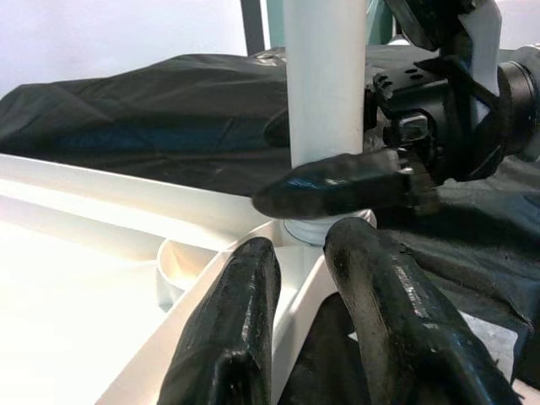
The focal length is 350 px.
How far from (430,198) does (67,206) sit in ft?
0.849

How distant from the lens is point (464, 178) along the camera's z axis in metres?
0.167

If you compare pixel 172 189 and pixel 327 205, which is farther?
pixel 172 189

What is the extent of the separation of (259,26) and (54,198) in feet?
2.336

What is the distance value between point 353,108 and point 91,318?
182 millimetres

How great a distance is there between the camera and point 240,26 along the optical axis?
0.836 meters

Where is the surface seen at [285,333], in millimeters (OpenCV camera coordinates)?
(4, 47, 121)

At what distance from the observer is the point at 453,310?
62mm

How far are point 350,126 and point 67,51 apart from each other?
61.7 cm

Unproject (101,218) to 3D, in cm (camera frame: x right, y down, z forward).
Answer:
(-12.3, 1.2, 24.5)

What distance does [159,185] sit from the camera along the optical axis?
9.03 inches

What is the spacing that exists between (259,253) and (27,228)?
0.921ft

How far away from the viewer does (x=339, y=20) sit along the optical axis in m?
0.132

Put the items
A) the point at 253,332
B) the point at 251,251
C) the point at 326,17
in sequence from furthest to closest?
the point at 326,17
the point at 251,251
the point at 253,332

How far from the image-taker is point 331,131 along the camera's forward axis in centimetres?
15.1

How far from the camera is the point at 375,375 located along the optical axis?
6.5 centimetres

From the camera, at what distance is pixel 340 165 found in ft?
0.467

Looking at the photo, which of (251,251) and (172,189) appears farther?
(172,189)

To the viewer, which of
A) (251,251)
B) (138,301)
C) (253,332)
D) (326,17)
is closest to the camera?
(253,332)

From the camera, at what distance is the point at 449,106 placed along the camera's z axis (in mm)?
148

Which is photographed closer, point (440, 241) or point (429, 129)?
point (429, 129)

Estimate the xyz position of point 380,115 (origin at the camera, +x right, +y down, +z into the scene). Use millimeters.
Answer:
(53, -43, 171)

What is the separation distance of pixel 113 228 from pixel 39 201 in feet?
0.298
